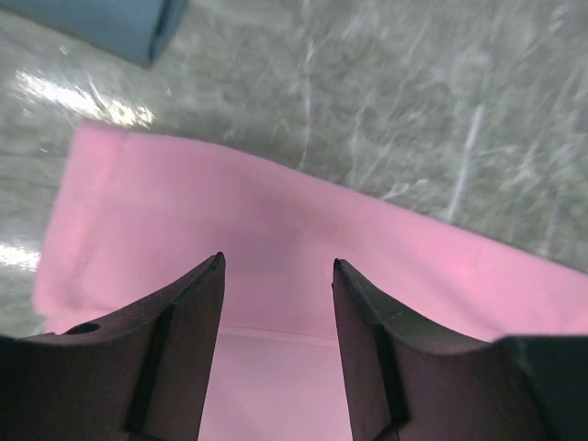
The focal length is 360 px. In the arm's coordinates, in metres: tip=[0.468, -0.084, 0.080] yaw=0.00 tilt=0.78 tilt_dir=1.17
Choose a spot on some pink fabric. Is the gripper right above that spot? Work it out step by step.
Pink fabric: pixel (150, 204)
Spot straight below the gripper: (242, 233)
Gap right in the image: about -0.049 m
Gap up in the image: about 0.019 m
Image right, in the arm's axes = (cos(yaw), sin(yaw)) = (cos(0.00), sin(0.00)) = (1.000, 0.000)
Image up, in the arm's axes = (-sin(yaw), cos(yaw)) = (0.000, 1.000)
Move = gap right * image right + gap up * image up = -0.049 * (1.000, 0.000) + 0.019 * (0.000, 1.000) = (-0.049, 0.019) m
Goal = tip + move = (0.468, -0.084) + (-0.049, 0.019) = (0.419, -0.065) m
Distance to move = sqrt((-0.049)^2 + 0.019^2) = 0.053 m
Lined up (within 0.02 m)? 0.053 >= 0.02, so no
